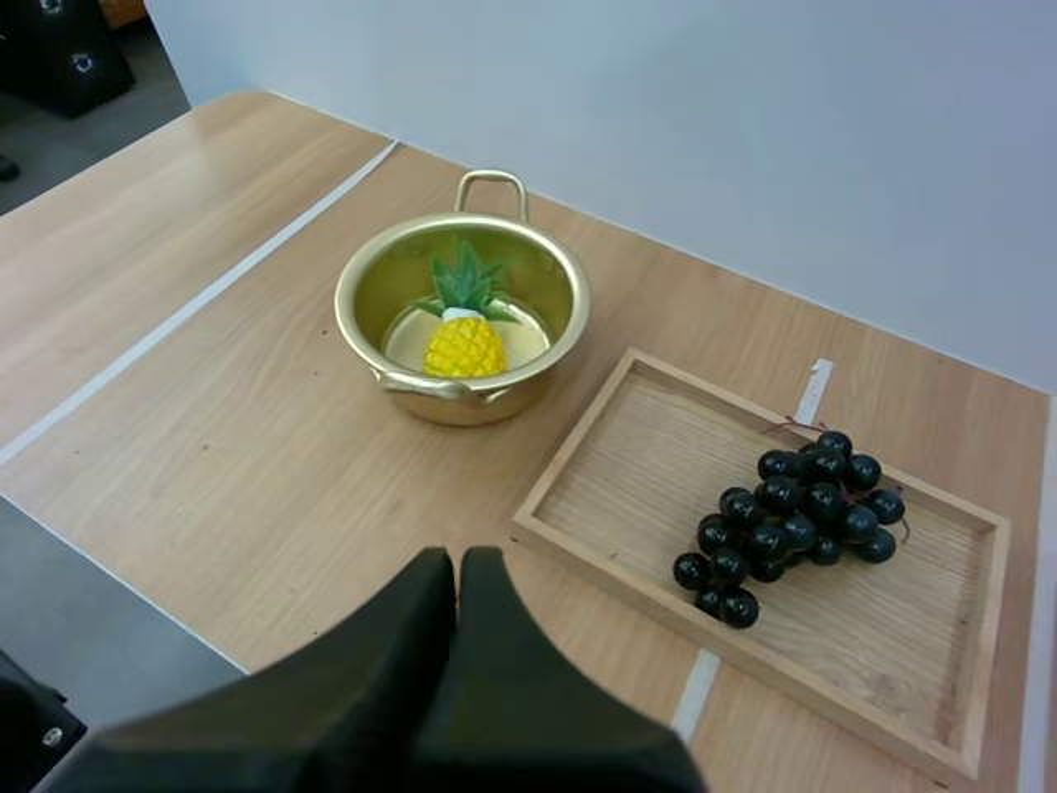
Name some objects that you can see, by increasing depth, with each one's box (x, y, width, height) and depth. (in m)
black grape bunch: [674, 430, 234, 198]; 0.348 m
wooden tray: [517, 350, 492, 430]; 0.350 m
yellow toy pineapple: [413, 241, 104, 137]; 0.408 m
gold metal pot: [335, 170, 255, 256]; 0.466 m

